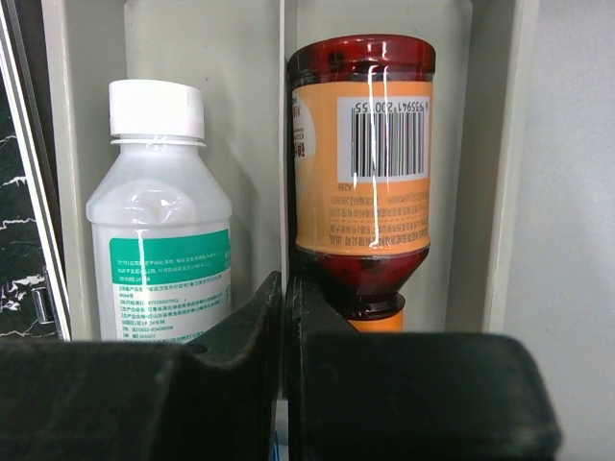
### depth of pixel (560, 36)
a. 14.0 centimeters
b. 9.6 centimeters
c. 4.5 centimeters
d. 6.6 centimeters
a

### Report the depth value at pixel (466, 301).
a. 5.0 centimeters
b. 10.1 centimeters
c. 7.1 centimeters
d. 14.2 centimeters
d

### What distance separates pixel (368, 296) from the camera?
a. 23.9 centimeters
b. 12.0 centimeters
b

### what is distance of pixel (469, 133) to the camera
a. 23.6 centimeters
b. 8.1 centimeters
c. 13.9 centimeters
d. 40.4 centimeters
c

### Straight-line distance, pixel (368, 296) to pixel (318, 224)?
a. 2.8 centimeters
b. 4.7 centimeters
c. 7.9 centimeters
a

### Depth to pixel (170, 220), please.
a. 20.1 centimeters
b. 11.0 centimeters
b

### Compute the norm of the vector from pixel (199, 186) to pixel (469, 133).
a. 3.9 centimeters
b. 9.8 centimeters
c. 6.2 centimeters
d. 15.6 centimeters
b

